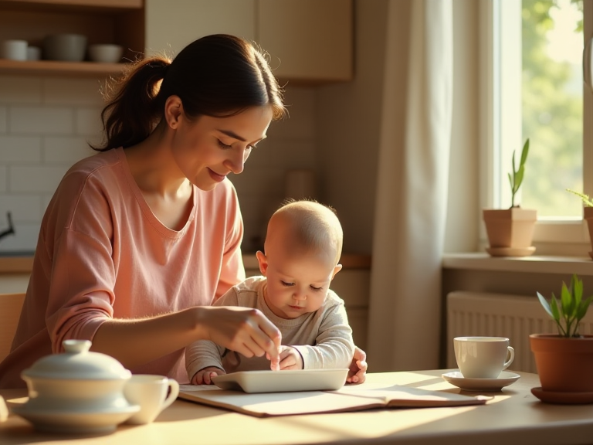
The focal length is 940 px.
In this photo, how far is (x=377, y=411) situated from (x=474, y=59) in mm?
2321

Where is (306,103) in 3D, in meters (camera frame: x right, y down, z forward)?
(0.04, -0.54, 4.27)

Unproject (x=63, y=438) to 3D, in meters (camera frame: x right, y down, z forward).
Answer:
(-0.29, 0.27, 1.18)

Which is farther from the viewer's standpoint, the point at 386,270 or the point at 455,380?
the point at 386,270

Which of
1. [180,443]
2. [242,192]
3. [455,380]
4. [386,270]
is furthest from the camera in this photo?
[242,192]

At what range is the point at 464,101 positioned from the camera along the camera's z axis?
11.4 feet

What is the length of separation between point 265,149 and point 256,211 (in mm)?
276

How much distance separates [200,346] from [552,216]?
5.78 feet

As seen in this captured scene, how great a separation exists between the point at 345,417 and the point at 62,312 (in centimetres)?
59

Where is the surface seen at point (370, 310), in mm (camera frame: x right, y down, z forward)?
(267, 320, 3421)

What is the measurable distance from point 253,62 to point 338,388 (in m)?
0.70

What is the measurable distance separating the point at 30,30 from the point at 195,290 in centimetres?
213

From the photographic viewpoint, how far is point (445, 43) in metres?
3.24

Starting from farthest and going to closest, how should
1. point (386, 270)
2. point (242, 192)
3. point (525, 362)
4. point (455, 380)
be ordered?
1. point (242, 192)
2. point (386, 270)
3. point (525, 362)
4. point (455, 380)

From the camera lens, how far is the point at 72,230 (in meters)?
1.75

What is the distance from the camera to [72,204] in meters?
1.79

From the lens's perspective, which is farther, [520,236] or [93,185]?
[520,236]

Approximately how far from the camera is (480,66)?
3466 mm

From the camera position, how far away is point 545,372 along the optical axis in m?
1.52

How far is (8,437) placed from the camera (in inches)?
47.0

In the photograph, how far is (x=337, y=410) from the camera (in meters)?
1.37

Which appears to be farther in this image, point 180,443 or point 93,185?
point 93,185

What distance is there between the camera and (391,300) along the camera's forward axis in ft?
11.0
